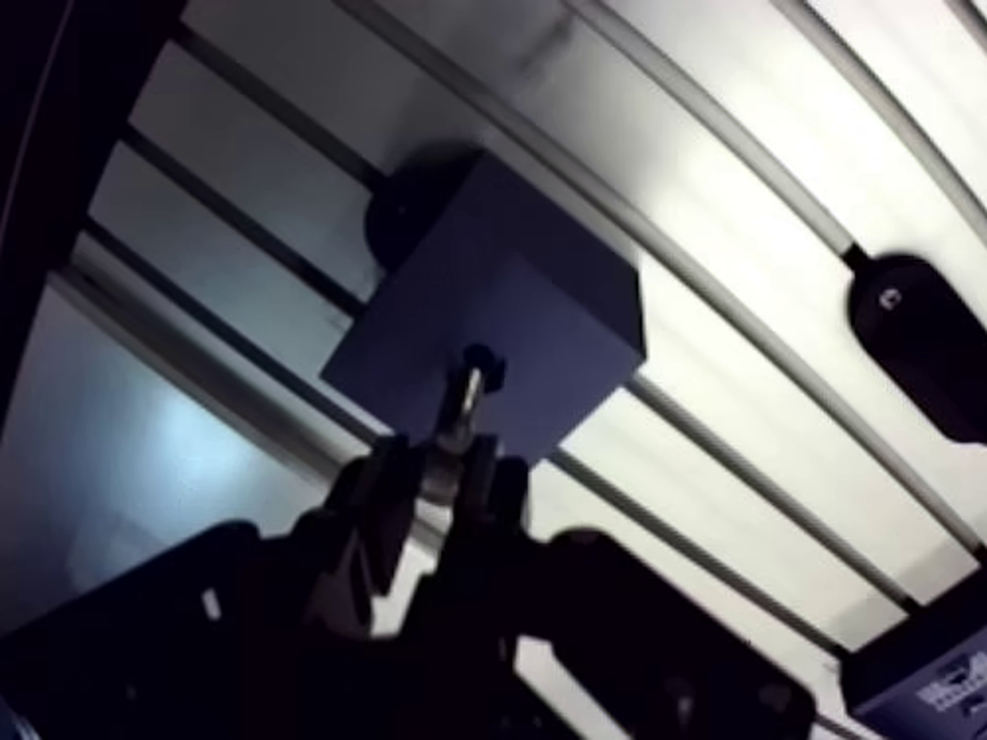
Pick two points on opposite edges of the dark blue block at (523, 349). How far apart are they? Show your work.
Physical span ≈ 7.4 cm
Edge pixels: (402, 263), (599, 404)
Apparent span = √((599 - 402)² + (404 - 263)²) = 242 px
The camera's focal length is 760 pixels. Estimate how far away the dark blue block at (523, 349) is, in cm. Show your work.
Depth = focal length × physical span / apparent span = 760 × 7.4 / 242 = 23.2 cm
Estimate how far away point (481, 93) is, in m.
0.258
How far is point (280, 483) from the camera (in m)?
0.332
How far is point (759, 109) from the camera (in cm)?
25.1
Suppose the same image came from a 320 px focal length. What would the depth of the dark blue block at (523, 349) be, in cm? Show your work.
Depth = focal length × physical span / apparent span = 320 × 7.4 / 242 = 9.8 cm
